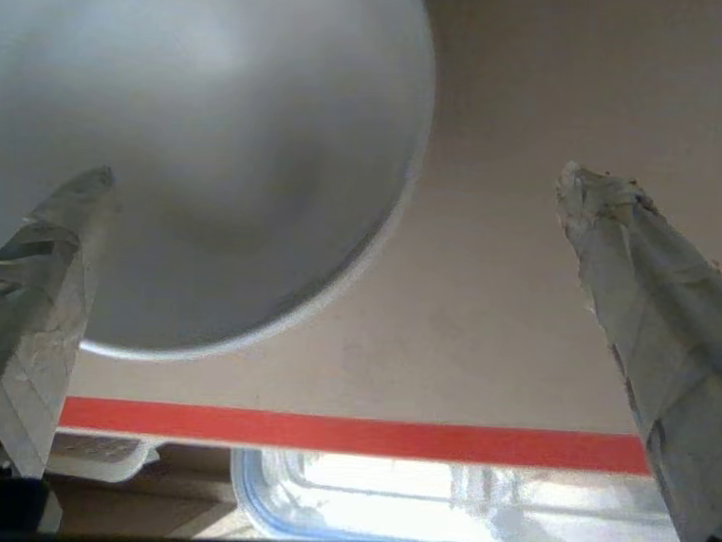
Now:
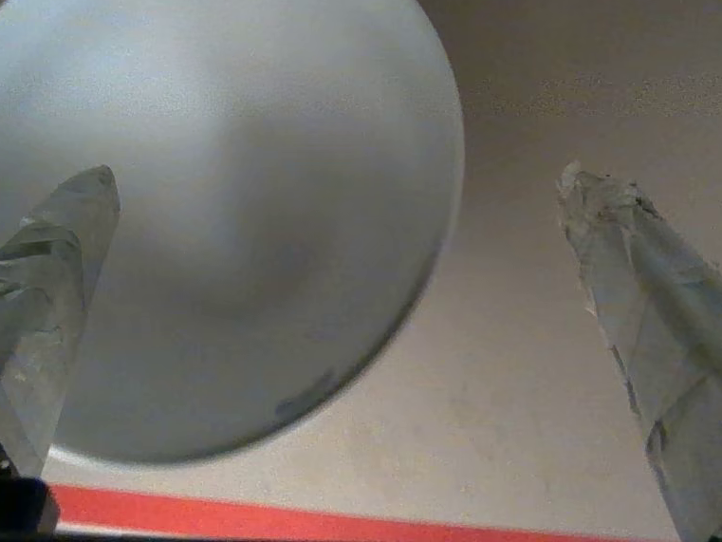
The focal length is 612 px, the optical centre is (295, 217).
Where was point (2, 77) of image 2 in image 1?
[24, 26]
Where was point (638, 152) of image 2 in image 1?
[608, 92]
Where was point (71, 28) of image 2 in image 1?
out of view
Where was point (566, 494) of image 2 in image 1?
[532, 396]
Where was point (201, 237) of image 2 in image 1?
[207, 174]
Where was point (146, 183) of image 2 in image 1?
[156, 125]
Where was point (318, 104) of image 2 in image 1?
[312, 50]
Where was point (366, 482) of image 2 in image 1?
[355, 389]
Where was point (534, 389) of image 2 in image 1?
[506, 306]
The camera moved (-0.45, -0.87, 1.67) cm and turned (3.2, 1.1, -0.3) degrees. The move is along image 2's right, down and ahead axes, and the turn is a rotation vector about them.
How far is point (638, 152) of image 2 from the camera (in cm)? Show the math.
In image 1: (608, 92)
Lens distortion: small
With the camera's turn undone = (608, 92) rotated by (-3.2, -1.1, 0.3) degrees = (591, 130)
Disparity in x = 591 - 638 = -47 px
Pixels from centre = 591 - 295 = 296 px
Depth = (focal length × move right - pixels from centre × move ahead) / disparity = (612 × (-0.45) - 296 × 1.67) / (-47) = (-275.4 - 494.32) / (-47) = -769.72 / (-47) = 16.4 cm
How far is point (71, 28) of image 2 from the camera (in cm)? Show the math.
In image 1: out of view, so can't triangulate
Depth ≈ 15.3 cm
